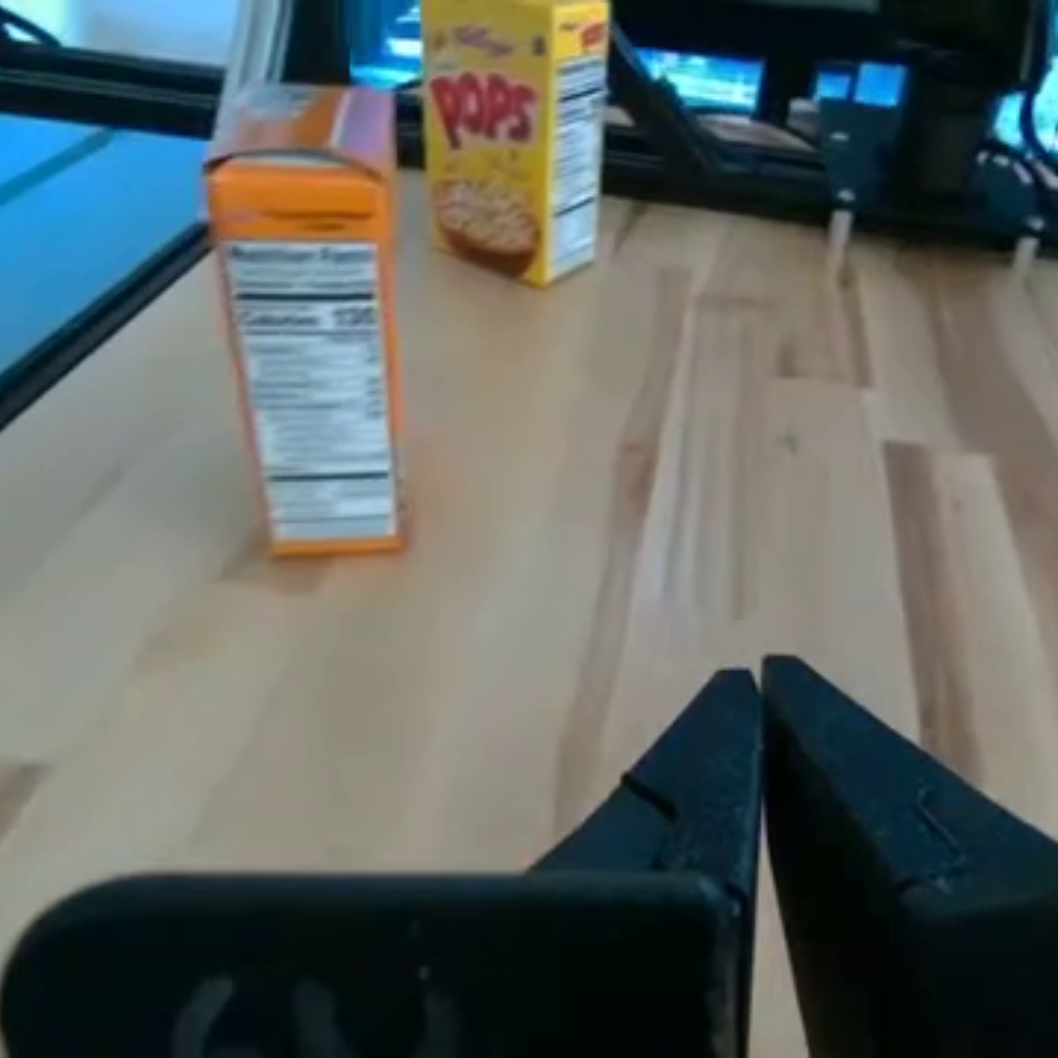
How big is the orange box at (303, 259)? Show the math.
Actual size ~ 13.2 cm
Edges: (299, 85), (310, 549)
Size in the image = sqrt((310 - 299)**2 + (549 - 85)**2) = 464 px
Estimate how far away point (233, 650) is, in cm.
26.6
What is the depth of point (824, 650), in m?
0.292
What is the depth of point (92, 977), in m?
0.036
